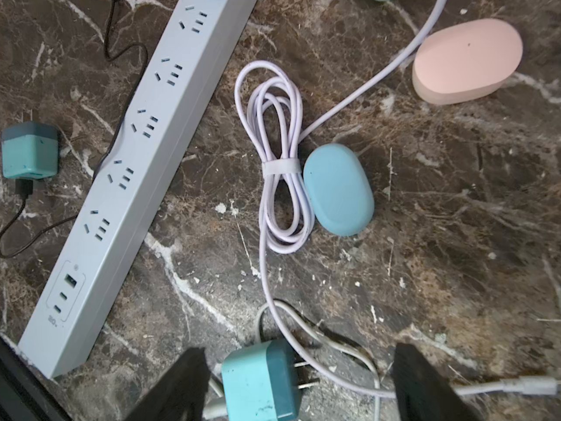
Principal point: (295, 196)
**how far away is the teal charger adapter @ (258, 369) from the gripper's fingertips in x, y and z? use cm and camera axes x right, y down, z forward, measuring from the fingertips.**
(-2.6, 5.3, 9.0)

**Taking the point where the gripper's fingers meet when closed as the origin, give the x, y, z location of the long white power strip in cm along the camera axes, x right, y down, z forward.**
(-6.9, -17.7, 12.8)

